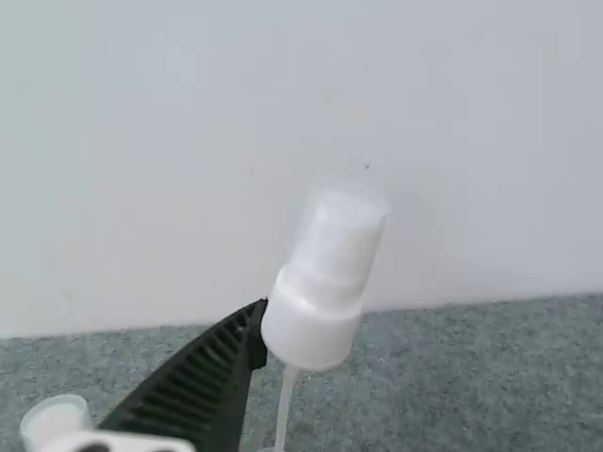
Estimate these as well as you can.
Q1. If I'm looking through this camera, how far away is point (57, 298)?
A1. 35.6 centimetres

Q2. Estimate how far from the lens point (129, 224) is.
A2. 32.1 centimetres

Q3. What's the camera's distance to point (73, 72)?
A3. 26.1 centimetres

Q4. Looking at this photo, what's the depth of point (562, 95)?
A4. 26.8 centimetres

Q5. Tell me how far into the scene point (233, 205) sits, measured from the camera.
A5. 31.2 centimetres

Q6. How far does the camera sit from point (505, 299)?
A6. 34.7 centimetres

Q7. From where this photo was taken, how far away is point (464, 212)?
A7. 31.5 centimetres

